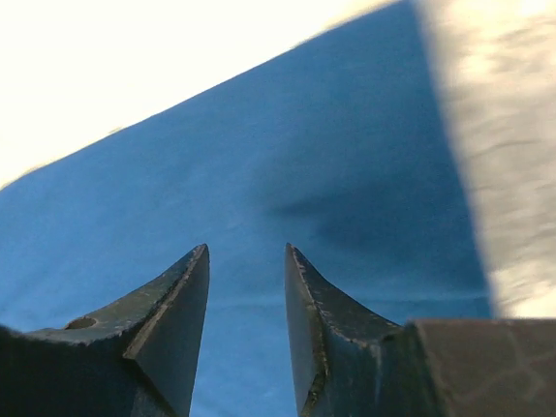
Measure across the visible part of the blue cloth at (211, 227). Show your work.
Physical size ≈ 16.7 cm
Endpoints: (158, 115), (294, 401)
Size in the image = sqrt((294 - 158)^2 + (401 - 115)^2) = 317 px
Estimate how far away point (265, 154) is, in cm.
15.8
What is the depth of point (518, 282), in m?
0.139
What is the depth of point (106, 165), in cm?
19.5
